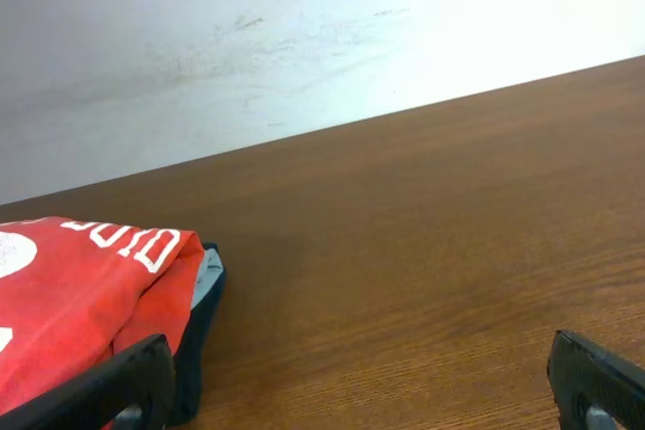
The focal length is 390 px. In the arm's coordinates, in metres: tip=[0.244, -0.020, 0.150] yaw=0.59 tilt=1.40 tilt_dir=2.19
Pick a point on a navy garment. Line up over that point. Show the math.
Navy garment: at (184, 412)
Spot straight below the gripper: below the image
Offset right in the image ≈ -0.147 m
Offset up in the image ≈ 0.073 m
Image right, in the arm's axes = (cos(yaw), sin(yaw)) = (cos(0.59), sin(0.59)) = (0.831, 0.556)
Image up, in the arm's axes = (-sin(yaw), cos(yaw)) = (-0.556, 0.831)
Move = offset right × image right + offset up × image up = -0.147 × (0.831, 0.556) + 0.073 × (-0.556, 0.831) = (-0.163, -0.021) m
Target = tip + move = (0.244, -0.020) + (-0.163, -0.021) = (0.081, -0.041) m
Distance to move = √((-0.163)² + (-0.021)²) = 0.164 m
Already lined up (within 0.02 m)? 0.164 ≥ 0.02, so no
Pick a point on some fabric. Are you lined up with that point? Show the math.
Fabric: at (88, 282)
Spot straight below the gripper: below the image
Offset right in the image ≈ -0.165 m
Offset up in the image ≈ 0.096 m
Image right, in the arm's axes = (cos(yaw), sin(yaw)) = (cos(0.59), sin(0.59)) = (0.831, 0.556)
Image up, in the arm's axes = (-sin(yaw), cos(yaw)) = (-0.556, 0.831)
Move = offset right × image right + offset up × image up = -0.165 × (0.831, 0.556) + 0.096 × (-0.556, 0.831) = (-0.190, -0.012) m
Target = tip + move = (0.244, -0.020) + (-0.190, -0.012) = (0.054, -0.032) m
Distance to move = √((-0.190)² + (-0.012)²) = 0.190 m
Lined up (within 0.02 m)? 0.190 ≥ 0.02, so no
